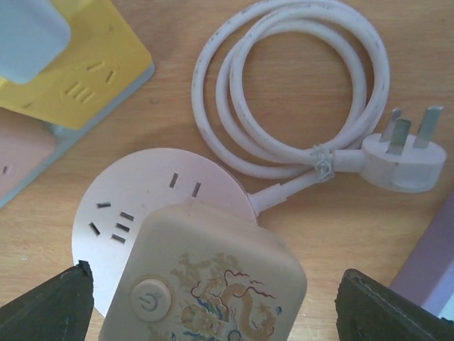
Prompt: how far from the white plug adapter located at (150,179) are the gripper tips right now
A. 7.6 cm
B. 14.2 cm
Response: A.

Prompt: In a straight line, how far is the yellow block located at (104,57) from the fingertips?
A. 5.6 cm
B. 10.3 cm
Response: B.

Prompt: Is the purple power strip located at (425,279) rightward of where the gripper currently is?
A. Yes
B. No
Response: A.

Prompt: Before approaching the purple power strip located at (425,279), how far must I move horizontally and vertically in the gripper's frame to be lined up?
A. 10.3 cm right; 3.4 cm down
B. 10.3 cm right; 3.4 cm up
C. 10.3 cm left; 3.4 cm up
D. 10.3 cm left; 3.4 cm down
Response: A.

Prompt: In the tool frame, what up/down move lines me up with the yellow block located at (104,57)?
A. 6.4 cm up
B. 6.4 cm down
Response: A.

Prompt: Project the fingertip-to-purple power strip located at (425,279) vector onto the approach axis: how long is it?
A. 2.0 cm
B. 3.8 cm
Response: B.

